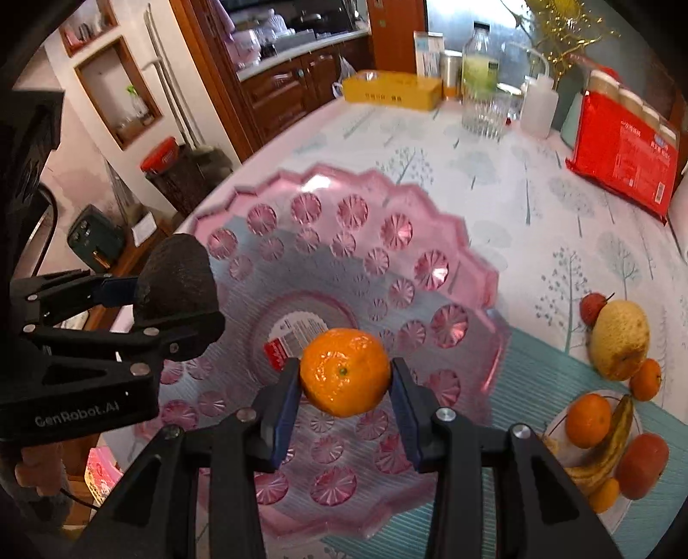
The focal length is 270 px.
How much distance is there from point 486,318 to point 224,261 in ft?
0.707

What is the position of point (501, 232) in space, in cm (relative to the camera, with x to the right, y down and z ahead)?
(16.4, -6.7, 23.6)

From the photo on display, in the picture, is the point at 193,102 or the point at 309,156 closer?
the point at 309,156

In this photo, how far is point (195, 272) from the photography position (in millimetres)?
130

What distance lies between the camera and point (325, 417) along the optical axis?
0.579 ft

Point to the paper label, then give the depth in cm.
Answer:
(293, 333), 21.2 cm

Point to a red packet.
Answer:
[624, 164]

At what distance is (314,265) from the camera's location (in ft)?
0.757

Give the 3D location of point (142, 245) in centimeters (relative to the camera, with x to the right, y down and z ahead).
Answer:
(-90.7, -22.7, 90.6)

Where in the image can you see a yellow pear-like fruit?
[619, 344]

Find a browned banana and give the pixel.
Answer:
(611,447)

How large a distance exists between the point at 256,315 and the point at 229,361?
4.8 cm

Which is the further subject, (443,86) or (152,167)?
(152,167)

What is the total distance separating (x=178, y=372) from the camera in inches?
6.92

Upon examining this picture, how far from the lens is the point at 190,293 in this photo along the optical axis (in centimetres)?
12.3

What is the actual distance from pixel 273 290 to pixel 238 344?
5.8 centimetres

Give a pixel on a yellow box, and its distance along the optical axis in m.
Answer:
(394, 90), 0.368 m

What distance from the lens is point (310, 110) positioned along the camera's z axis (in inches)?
49.63

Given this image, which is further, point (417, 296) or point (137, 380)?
point (417, 296)

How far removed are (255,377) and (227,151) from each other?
1.263m

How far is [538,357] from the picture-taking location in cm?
17.5

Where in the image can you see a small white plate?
(555, 426)

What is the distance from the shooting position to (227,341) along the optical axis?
211 millimetres
